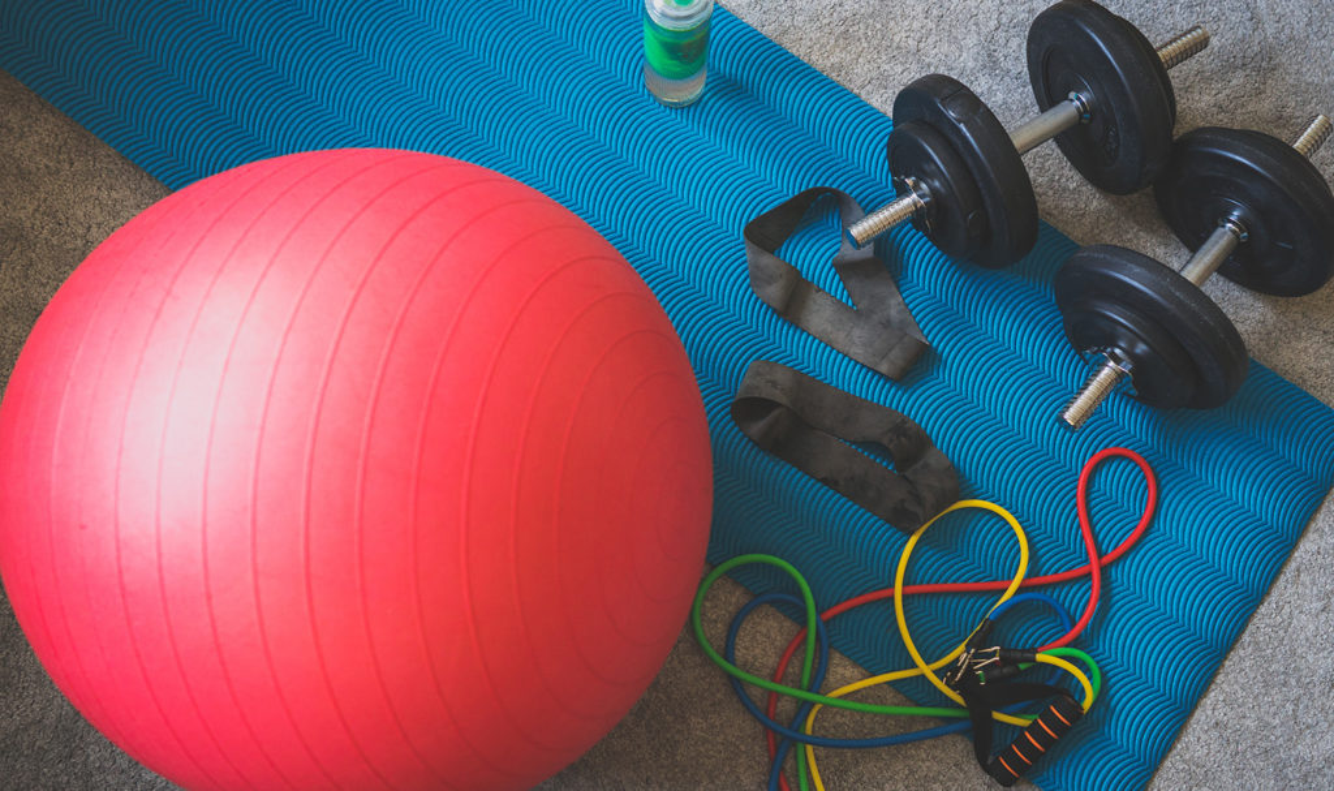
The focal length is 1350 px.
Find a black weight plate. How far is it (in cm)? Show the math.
Pixel: (1152, 327)
Endpoints: (1064, 263), (1235, 388)
Apparent size = sqrt((1235 - 1064)^2 + (388 - 263)^2) = 212 px
True size: about 19.0 cm
Depth = focal length * true size / apparent size = 1350 * 19.0 / 212 = 121.0 cm
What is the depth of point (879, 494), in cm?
129.8
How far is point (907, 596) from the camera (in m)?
1.300
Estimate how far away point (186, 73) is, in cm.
137.2
